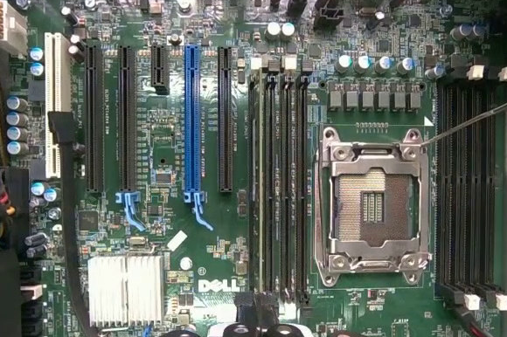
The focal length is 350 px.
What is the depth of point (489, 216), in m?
0.226
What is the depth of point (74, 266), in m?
0.214
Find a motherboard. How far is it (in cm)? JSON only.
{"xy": [177, 237], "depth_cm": 22.1}
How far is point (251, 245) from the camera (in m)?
0.222
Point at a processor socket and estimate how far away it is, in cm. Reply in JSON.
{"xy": [373, 203], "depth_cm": 22.4}
